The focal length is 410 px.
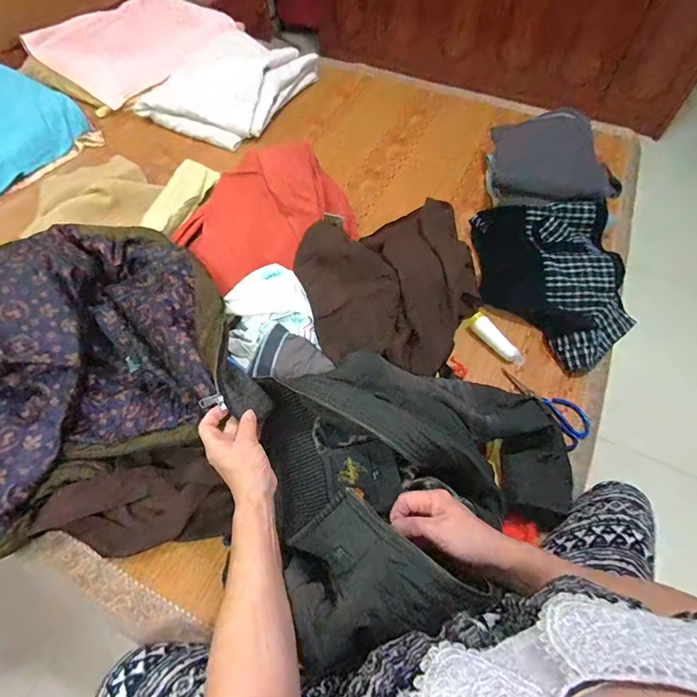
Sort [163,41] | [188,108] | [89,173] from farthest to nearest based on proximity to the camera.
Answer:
[163,41]
[188,108]
[89,173]

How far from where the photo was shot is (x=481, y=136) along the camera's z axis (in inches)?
48.39

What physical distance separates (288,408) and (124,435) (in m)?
0.287

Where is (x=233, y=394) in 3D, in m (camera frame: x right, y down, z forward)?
(-0.159, 0.064, 0.561)

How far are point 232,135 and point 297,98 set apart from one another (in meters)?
0.364

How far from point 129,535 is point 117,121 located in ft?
4.052

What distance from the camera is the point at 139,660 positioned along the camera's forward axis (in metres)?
0.507

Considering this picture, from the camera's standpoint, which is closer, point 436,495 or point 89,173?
point 436,495

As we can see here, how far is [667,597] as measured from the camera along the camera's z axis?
1.264 feet

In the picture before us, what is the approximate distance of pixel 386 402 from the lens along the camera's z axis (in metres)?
0.568

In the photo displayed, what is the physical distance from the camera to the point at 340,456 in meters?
0.575

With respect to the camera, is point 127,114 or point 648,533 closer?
point 648,533

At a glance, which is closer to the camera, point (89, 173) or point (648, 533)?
point (648, 533)

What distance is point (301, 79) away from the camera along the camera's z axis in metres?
1.416

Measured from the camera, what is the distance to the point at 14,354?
0.626m

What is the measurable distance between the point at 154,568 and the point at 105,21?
1784 mm

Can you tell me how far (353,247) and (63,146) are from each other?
3.205 feet

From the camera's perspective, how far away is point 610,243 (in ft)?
3.594

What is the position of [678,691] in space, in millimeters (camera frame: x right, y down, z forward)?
(165, 171, 203)

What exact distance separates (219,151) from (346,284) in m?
0.725

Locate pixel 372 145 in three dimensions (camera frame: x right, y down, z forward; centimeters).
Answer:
(7.8, -66.3, 132.6)

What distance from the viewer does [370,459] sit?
0.567 metres

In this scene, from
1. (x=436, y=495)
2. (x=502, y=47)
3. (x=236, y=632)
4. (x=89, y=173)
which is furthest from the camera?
(x=502, y=47)
